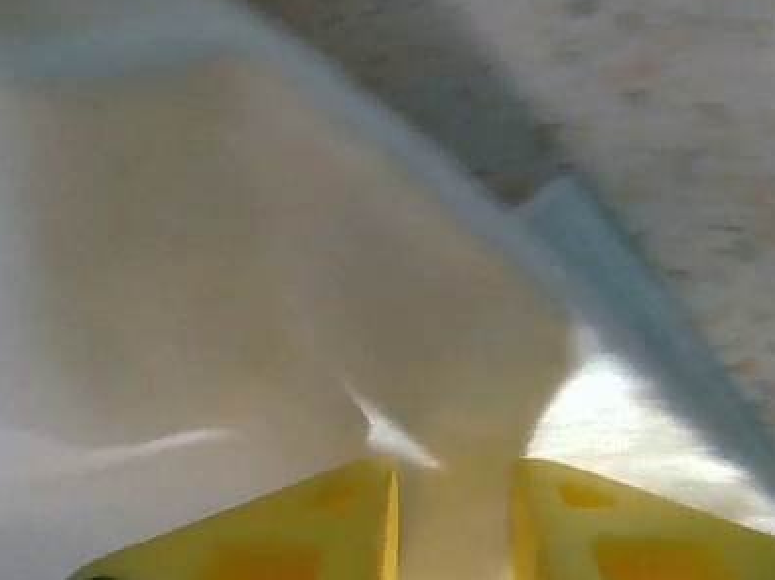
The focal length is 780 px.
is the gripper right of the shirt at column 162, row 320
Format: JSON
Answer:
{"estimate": true}
